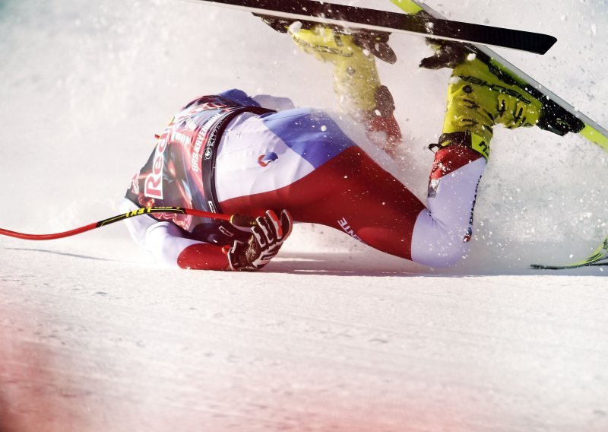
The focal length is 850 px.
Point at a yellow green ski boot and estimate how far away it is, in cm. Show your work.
Position in the image: (352, 73)
Edge pixels: (267, 17), (400, 140)
Apparent size = √((400 - 267)² + (140 - 17)²) = 181 px
Actual size ≈ 42.9 cm
Depth = focal length · actual size / apparent size = 850 · 42.9 / 181 = 201.5 cm
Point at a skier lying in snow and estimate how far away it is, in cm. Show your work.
Position in the image: (318, 166)
Edge pixels: (121, 205), (537, 120)
Apparent size = √((537 - 121)² + (205 - 120)²) = 425 px
Actual size ≈ 87.0 cm
Depth = focal length · actual size / apparent size = 850 · 87.0 / 425 = 174.0 cm
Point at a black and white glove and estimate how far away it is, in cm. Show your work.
Position in the image: (261, 242)
Edge pixels: (232, 270), (290, 214)
Apparent size = √((290 - 232)² + (270 - 214)²) = 81 px
Actual size ≈ 15.9 cm
Depth = focal length · actual size / apparent size = 850 · 15.9 / 81 = 166.9 cm
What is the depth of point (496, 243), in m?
1.871
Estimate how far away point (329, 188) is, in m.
1.681
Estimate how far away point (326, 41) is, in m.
1.964
